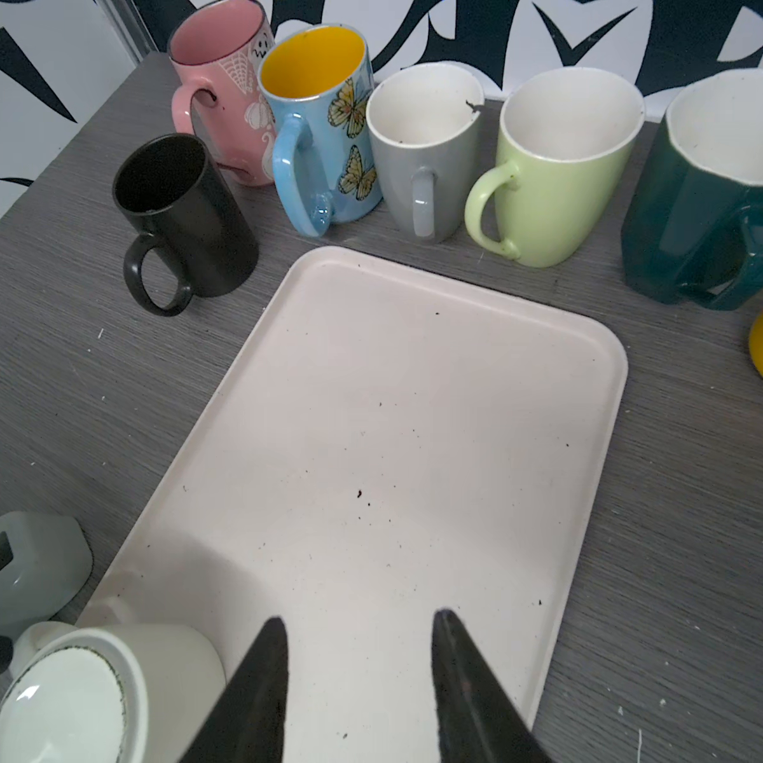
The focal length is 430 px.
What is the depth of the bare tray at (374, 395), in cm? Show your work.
Physical size ≈ 28.0 cm
Opposite edges: (171, 464), (572, 578)
Size in pixels = √((572 − 171)² + (578 − 464)²) = 417 px
Depth = focal length × physical size / size in pixels = 430 × 28.0 / 417 = 28.9 cm
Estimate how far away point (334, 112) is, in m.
0.30
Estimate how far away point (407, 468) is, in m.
0.29
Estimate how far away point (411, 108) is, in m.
0.31
